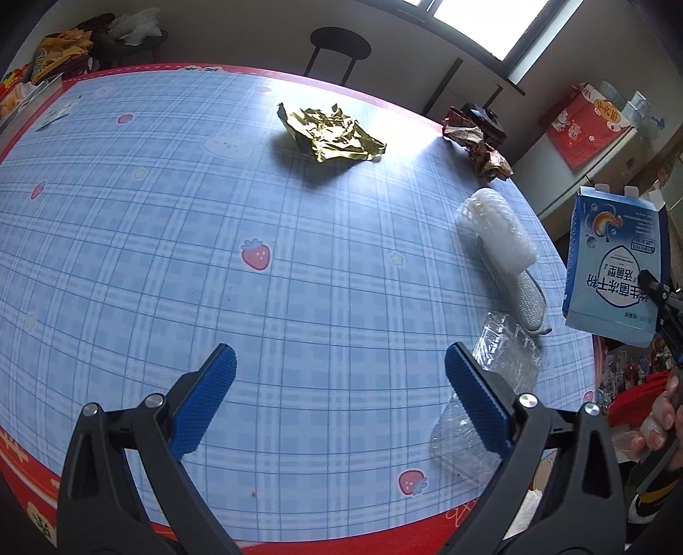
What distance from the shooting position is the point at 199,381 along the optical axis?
0.250 ft

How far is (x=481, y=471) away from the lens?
0.176 m

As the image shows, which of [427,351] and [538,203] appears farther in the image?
[538,203]

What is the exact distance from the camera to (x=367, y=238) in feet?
0.859

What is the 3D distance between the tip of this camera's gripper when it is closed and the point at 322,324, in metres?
0.076

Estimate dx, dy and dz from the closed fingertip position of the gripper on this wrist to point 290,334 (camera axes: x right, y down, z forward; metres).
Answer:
(-0.038, 0.011, 0.062)

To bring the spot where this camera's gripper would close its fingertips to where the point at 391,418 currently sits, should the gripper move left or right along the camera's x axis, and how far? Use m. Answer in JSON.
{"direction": "right", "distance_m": 0.040}

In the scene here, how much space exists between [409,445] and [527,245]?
0.863 ft

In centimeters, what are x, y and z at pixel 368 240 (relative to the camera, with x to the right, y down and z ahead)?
(2.7, -3.4, 26.1)

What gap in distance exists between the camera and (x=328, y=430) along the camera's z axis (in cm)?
16.8

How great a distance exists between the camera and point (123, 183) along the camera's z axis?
0.191m

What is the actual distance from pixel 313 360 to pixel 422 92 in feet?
4.901

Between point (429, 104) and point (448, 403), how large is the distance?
1.520 meters

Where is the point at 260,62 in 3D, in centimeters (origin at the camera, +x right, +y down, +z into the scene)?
(-37.1, -96.4, 86.9)

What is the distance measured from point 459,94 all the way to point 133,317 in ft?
5.444

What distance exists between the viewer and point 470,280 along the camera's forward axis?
0.950 feet

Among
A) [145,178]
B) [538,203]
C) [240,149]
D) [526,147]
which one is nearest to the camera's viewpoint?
[145,178]

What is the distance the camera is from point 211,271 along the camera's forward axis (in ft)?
0.629

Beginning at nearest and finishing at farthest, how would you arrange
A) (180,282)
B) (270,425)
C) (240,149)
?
(270,425)
(180,282)
(240,149)

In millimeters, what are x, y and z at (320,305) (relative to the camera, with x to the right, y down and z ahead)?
(-17, 25, 212)

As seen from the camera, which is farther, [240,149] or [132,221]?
[240,149]

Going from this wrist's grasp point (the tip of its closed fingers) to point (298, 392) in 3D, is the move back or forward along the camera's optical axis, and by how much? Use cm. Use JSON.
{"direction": "forward", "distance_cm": 4.4}

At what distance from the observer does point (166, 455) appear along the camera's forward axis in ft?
0.136

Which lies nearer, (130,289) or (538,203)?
(130,289)

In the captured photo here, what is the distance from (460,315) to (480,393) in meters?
0.200

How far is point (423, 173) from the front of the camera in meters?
0.361

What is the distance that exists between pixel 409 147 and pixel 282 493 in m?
0.466
